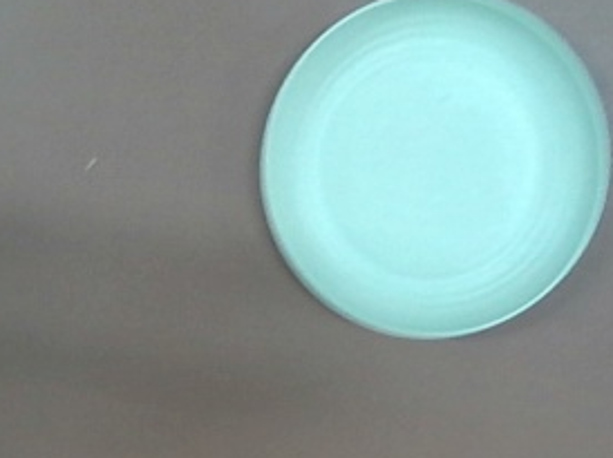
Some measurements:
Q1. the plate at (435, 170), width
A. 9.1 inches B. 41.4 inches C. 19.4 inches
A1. A

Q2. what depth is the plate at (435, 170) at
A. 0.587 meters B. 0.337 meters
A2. A

